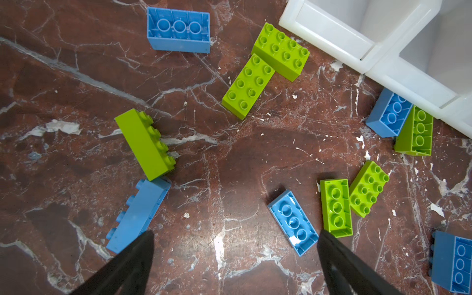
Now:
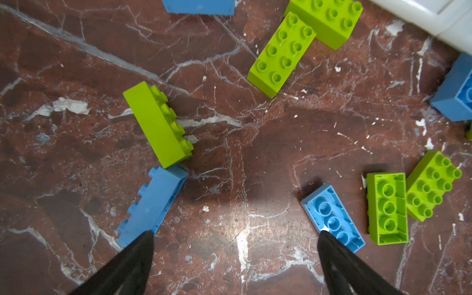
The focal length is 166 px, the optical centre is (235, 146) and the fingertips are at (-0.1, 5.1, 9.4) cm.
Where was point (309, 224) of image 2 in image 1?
[275, 224]
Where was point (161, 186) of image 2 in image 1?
[146, 196]
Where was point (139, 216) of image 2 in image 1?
[126, 223]
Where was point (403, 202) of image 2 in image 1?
[347, 202]
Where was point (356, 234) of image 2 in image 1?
[313, 230]
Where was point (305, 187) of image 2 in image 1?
[271, 193]
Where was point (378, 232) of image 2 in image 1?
[329, 228]
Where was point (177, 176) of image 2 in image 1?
[161, 187]
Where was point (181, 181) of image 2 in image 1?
[164, 192]
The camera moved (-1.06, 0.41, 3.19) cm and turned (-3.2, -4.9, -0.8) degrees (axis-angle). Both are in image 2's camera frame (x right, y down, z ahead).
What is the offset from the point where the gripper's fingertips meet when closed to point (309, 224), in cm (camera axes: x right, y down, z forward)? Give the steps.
Match in image 1: (275, 224)
Lens distortion: small
Corrected for the turn = (275, 224) rotated by (3.2, 4.9, 0.8) degrees = (288, 215)
Parallax in x = 288 - 309 = -21 px
Pixels from centre = 288 - 235 = 53 px
Depth = (focal length * move right - pixels from centre * move ahead) / parallax = (166 * (-1.06) - 53 * 3.19) / (-21) = (-175.96 - 169.07) / (-21) = -345.03 / (-21) = 16.4 cm
Right of the camera ~ 7.4 cm
Down from the camera ~ 7.2 cm
Offset = (right, down, depth) - fingertips = (7.4, 7.2, 16.4) - (-0.1, 5.1, 9.4) = (7.5, 2.1, 7.0) cm
Between the fingers? no
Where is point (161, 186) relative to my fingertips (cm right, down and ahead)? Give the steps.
Match in image 1: (146, 196)
Lens distortion: small
Corrected for the turn = (146, 196) rotated by (3.2, 4.9, 0.8) degrees = (164, 183)
Parallax in x = 164 - 161 = 3 px, too small to triangulate
Depth ~ 13.0 cm
Right of the camera ~ -5.8 cm
Down from the camera ~ 2.9 cm
Offset = (right, down, depth) - fingertips = (-5.8, 2.9, 13.0) - (-0.1, 5.1, 9.4) = (-5.7, -2.2, 3.6) cm
Between the fingers? no
